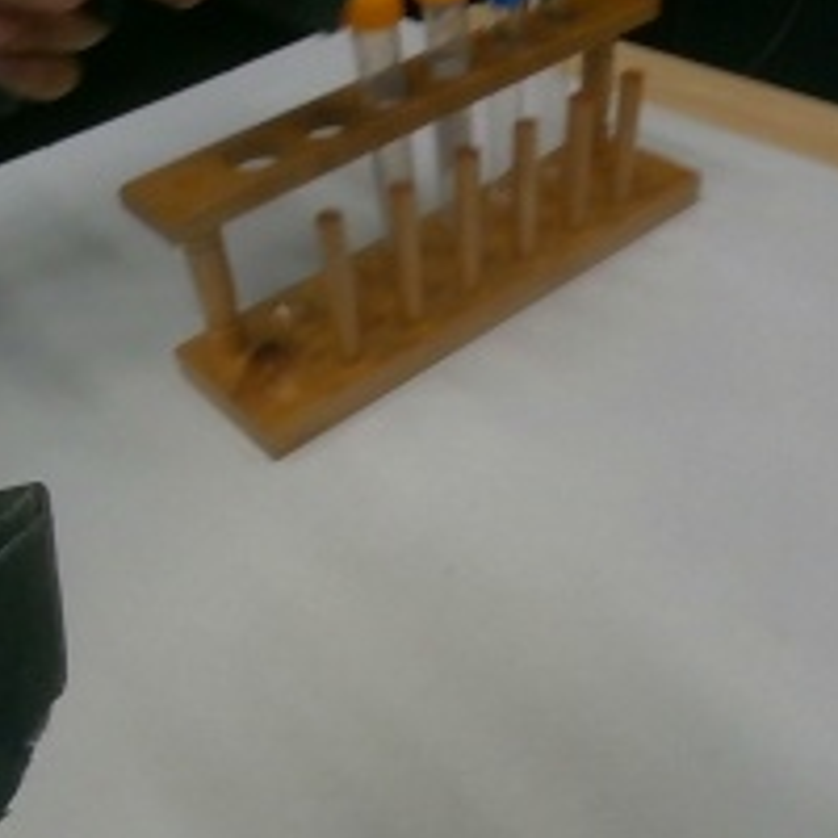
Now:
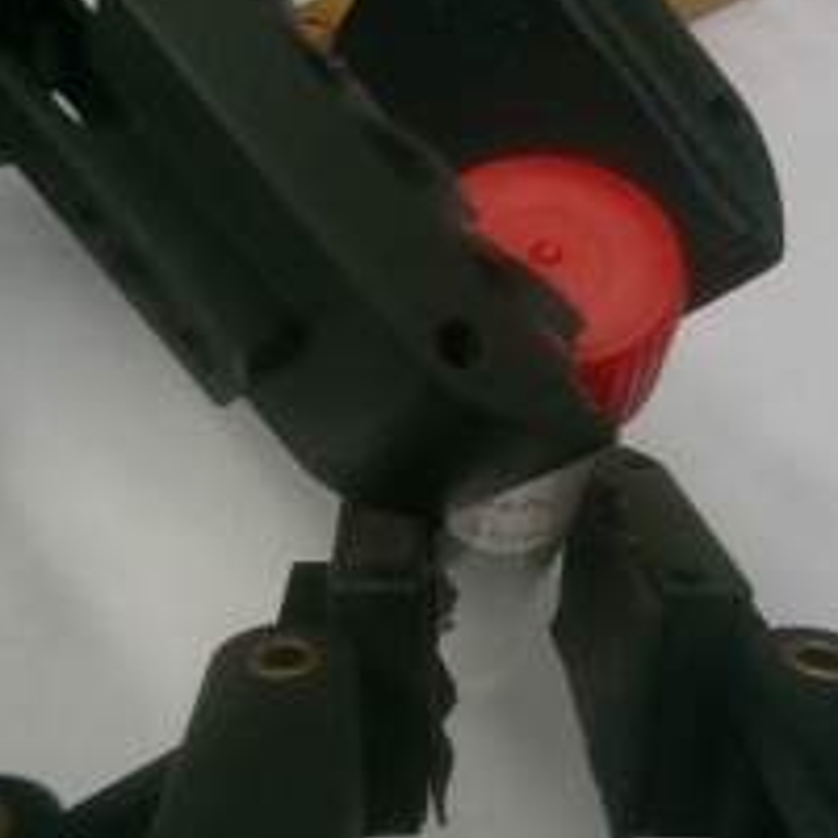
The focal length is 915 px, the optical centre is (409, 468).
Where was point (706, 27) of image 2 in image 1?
[609, 263]
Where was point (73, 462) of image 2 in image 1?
[127, 668]
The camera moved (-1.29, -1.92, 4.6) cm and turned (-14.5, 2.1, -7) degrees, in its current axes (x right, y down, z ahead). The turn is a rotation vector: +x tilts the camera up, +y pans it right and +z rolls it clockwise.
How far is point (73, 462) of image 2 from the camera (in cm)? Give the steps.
Match in image 1: (127, 668)
Lens distortion: small
With the camera's turn undone = (127, 668) rotated by (14.5, -2.1, 7) degrees = (87, 397)
Parallax in y = 397 - 462 = -65 px
Pixels from centre = 397 - 468 = -71 px
Depth = (focal length * move down - pixels from centre * move ahead) / parallax = (915 * (-1.92) - (-71) * 4.6) / (-65) = (-1756.8 - (-326.6)) / (-65) = -1430.2 / (-65) = 22.0 cm
